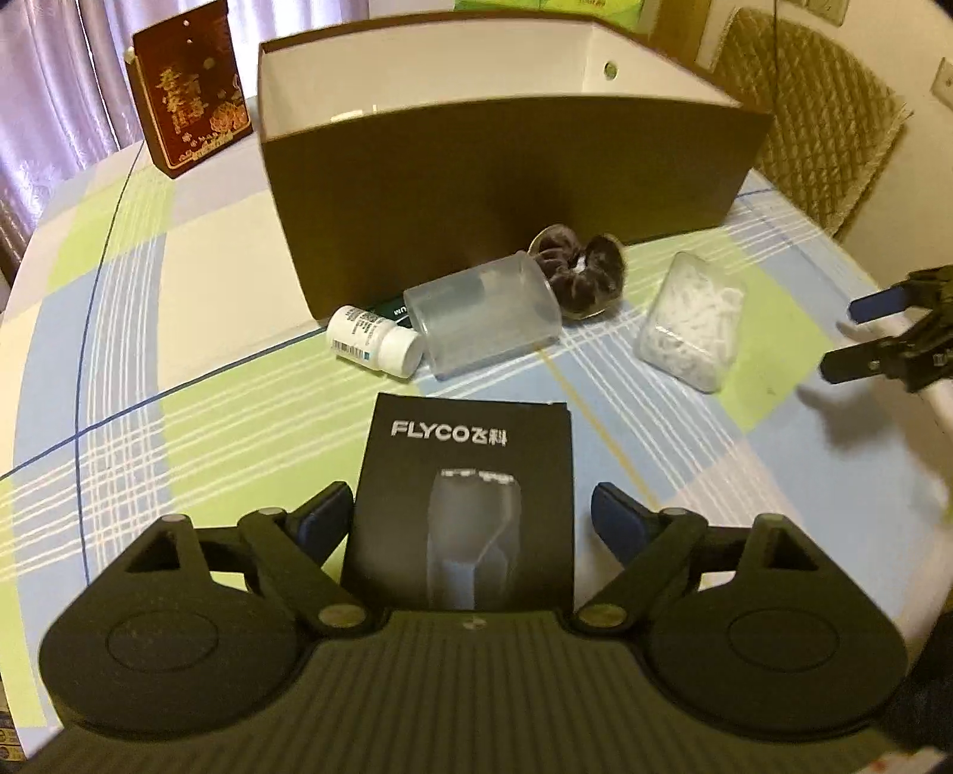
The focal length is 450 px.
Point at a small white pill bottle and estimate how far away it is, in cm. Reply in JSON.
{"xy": [362, 337], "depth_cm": 22.1}
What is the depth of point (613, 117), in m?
0.20
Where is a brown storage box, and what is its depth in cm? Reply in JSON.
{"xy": [424, 143], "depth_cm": 18.1}
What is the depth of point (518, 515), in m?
0.11
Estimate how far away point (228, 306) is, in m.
0.26
